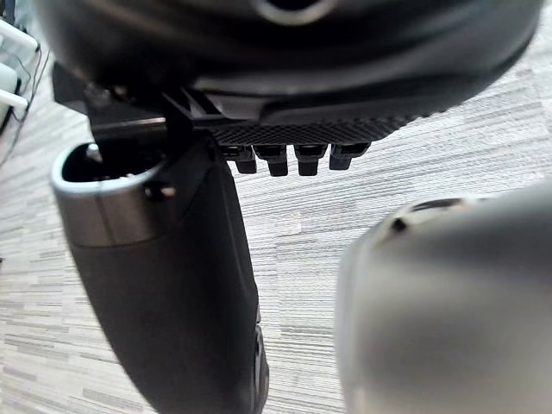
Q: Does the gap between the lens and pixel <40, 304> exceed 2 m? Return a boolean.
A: false
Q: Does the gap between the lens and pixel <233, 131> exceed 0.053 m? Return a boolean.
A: true
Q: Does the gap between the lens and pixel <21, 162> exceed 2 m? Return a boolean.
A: false
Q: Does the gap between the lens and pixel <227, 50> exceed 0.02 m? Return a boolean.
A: true
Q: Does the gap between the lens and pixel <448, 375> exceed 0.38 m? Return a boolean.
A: false
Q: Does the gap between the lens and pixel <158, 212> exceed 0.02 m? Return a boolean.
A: true
